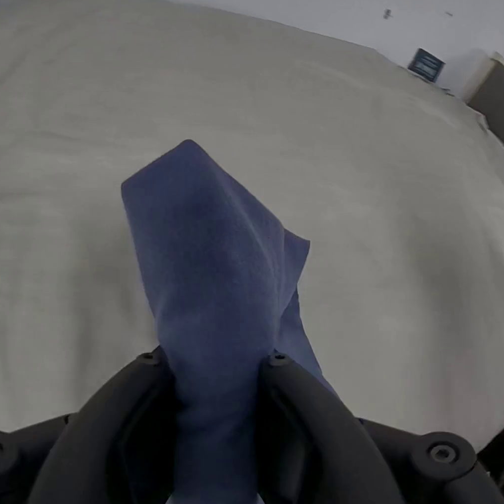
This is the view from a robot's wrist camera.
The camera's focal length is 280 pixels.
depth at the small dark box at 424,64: 89 centimetres
